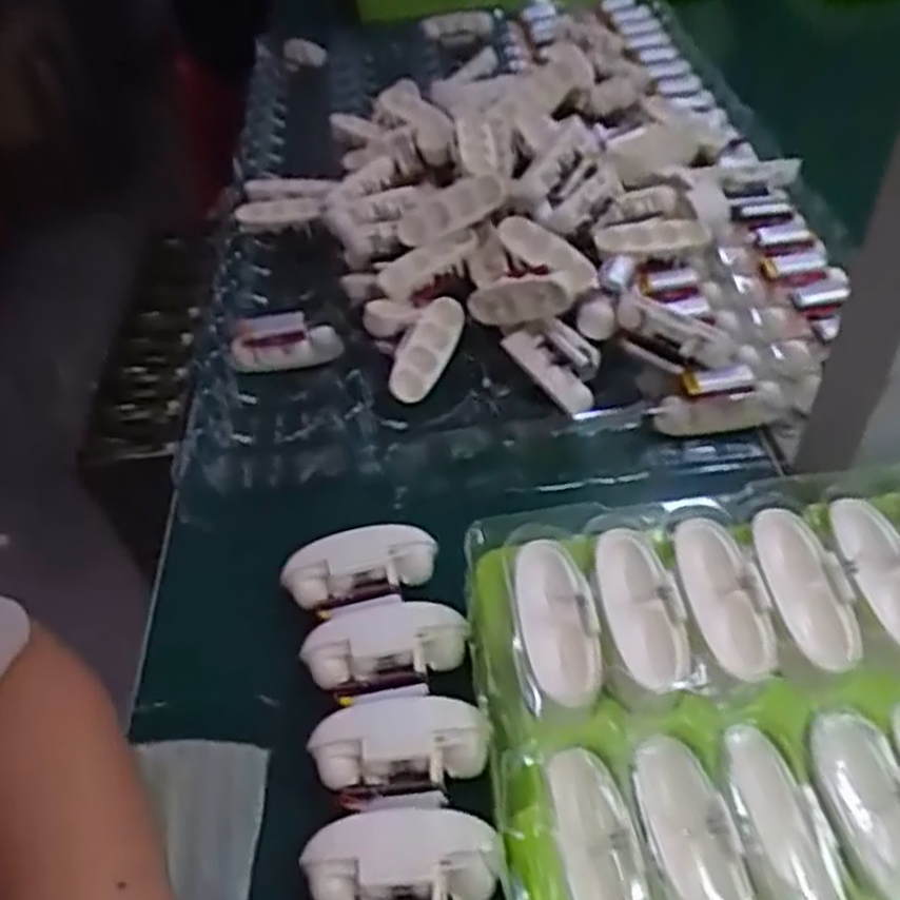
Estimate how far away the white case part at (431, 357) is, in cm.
44.5
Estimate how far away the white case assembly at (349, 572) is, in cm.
36.1
